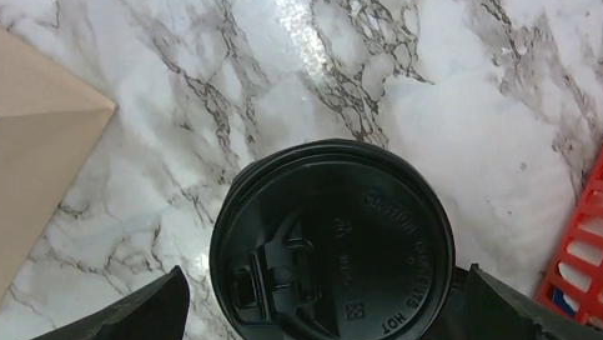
the paper bag at [24, 124] left or right of hand: Left
jaw tips to the paper bag at [24, 124] forward along the gripper's axis: 7.4 centimeters
